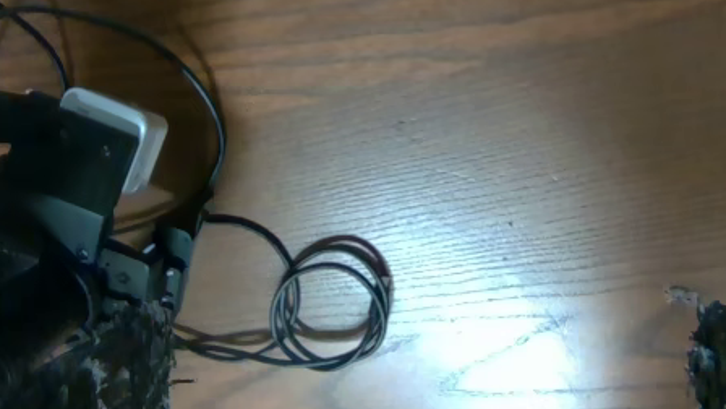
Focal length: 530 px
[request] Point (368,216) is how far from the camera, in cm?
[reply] 35.6cm
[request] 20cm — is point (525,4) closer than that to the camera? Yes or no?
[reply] No
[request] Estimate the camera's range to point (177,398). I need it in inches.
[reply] 17.4in
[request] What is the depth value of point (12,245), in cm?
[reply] 24.4cm
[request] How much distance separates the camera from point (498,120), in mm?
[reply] 318mm
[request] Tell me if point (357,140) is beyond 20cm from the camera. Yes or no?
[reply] Yes
